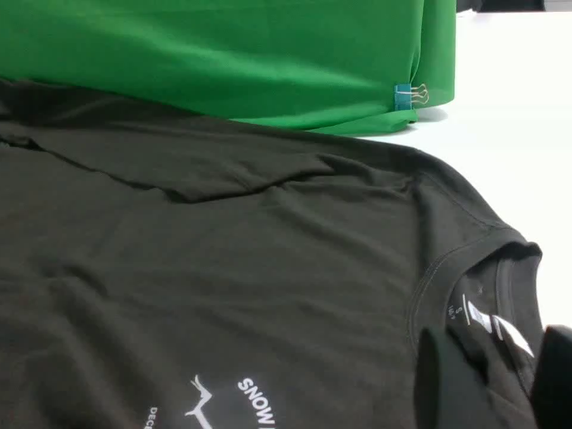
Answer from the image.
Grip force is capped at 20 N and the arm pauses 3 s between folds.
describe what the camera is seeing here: A dark garment with white printing lies spread out on a white surface, with a green cloth and a binder clip behind it and blurry dark shapes at the lower right.
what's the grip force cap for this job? The grip force cap is 20 N.
What depth does the camera see the spot at (189, 234) at? 47.8cm
Pick the nearer of the spot at (245, 40) and the spot at (504, 264). the spot at (504, 264)
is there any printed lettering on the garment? Yes, there is.
Any idea how far the spot at (99, 268) is from the spot at (504, 264)? 32.0cm
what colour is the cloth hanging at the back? The cloth at the back is green.
